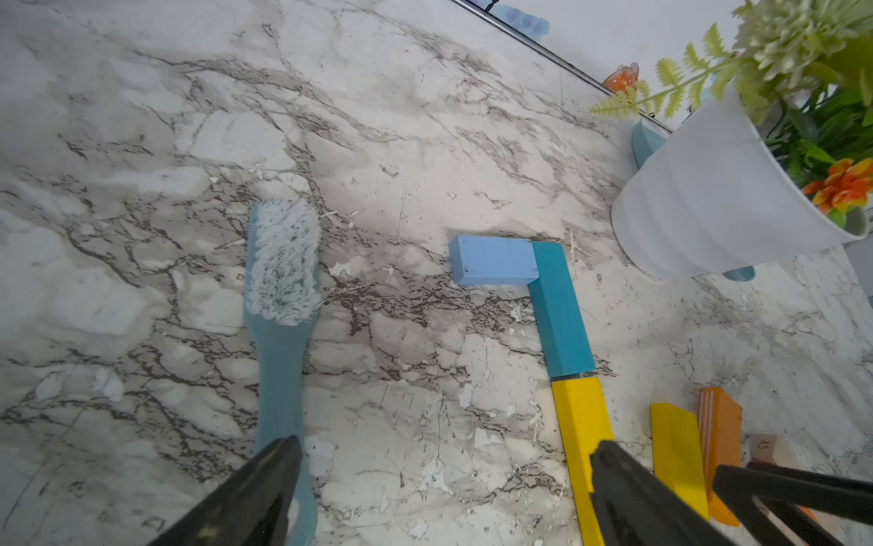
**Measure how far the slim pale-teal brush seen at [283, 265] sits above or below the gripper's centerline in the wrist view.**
2.3cm up.

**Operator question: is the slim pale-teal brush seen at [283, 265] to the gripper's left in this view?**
Yes.

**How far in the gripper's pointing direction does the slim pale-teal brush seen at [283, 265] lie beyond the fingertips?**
Roughly 7.9cm.

